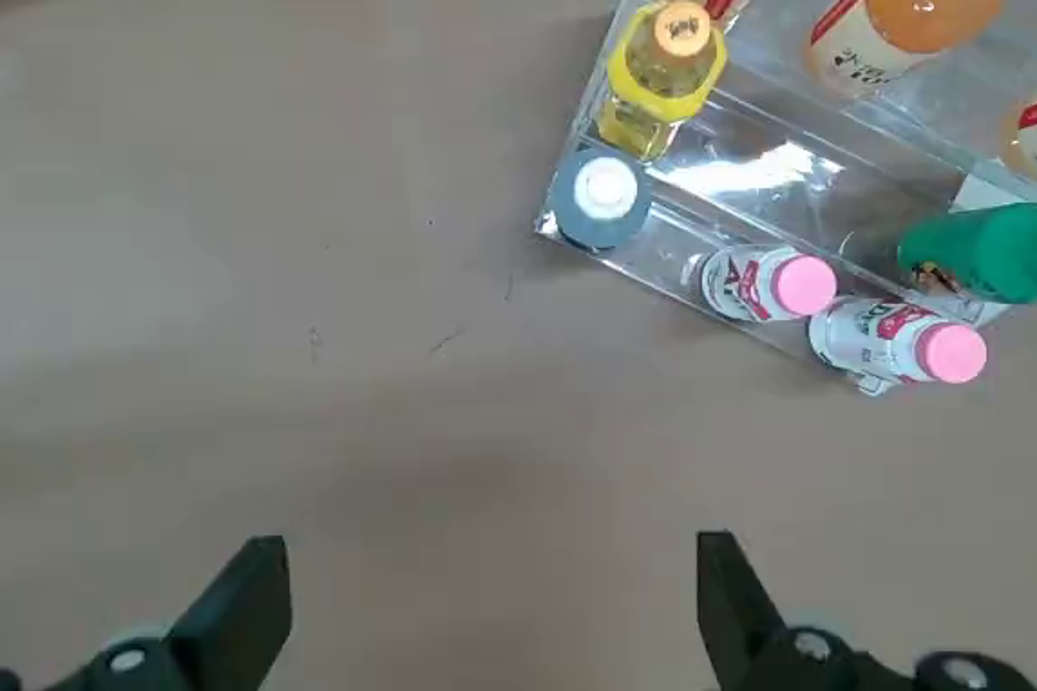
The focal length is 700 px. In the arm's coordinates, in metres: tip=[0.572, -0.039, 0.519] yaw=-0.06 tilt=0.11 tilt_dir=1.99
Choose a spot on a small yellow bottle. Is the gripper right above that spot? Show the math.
Small yellow bottle: pixel (666, 64)
Spot straight below the gripper: (559, 340)
Gap right in the image ≈ 0.064 m
Gap up in the image ≈ 0.169 m
Image right, in the arm's axes = (cos(yaw), sin(yaw)) = (cos(-0.06), sin(-0.06)) = (0.998, -0.060)
Image up, in the arm's axes = (-sin(yaw), cos(yaw)) = (0.060, 0.998)
Move = gap right * image right + gap up * image up = 0.064 * (0.998, -0.060) + 0.169 * (0.060, 0.998) = (0.074, 0.165) m
Goal = tip + move = (0.572, -0.039) + (0.074, 0.165) = (0.646, 0.126) m
Distance to move = sqrt(0.074^2 + 0.165^2) = 0.181 m
Lined up (within 0.02 m)? 0.181 >= 0.02, so no
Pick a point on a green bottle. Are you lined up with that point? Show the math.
Green bottle: pixel (1016, 254)
Spot straight below the gripper: (559, 340)
Gap right in the image ≈ 0.284 m
Gap up in the image ≈ 0.071 m
Image right, in the arm's axes = (cos(yaw), sin(yaw)) = (cos(-0.06), sin(-0.06)) = (0.998, -0.060)
Image up, in the arm's axes = (-sin(yaw), cos(yaw)) = (0.060, 0.998)
Move = gap right * image right + gap up * image up = 0.284 * (0.998, -0.060) + 0.071 * (0.060, 0.998) = (0.288, 0.054) m
Goal = tip + move = (0.572, -0.039) + (0.288, 0.054) = (0.860, 0.015) m
Distance to move = sqrt(0.288^2 + 0.054^2) = 0.293 m
Lined up (within 0.02 m)? 0.293 >= 0.02, so no
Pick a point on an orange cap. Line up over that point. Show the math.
Orange cap: pixel (683, 28)
Spot straight below the gripper: (559, 340)
Gap right in the image ≈ 0.071 m
Gap up in the image ≈ 0.183 m
Image right, in the arm's axes = (cos(yaw), sin(yaw)) = (cos(-0.06), sin(-0.06)) = (0.998, -0.060)
Image up, in the arm's axes = (-sin(yaw), cos(yaw)) = (0.060, 0.998)
Move = gap right * image right + gap up * image up = 0.071 * (0.998, -0.060) + 0.183 * (0.060, 0.998) = (0.082, 0.178) m
Goal = tip + move = (0.572, -0.039) + (0.082, 0.178) = (0.654, 0.139) m
Distance to move = sqrt(0.082^2 + 0.178^2) = 0.196 m
Lined up already (within 0.02 m)? 0.196 >= 0.02, so no
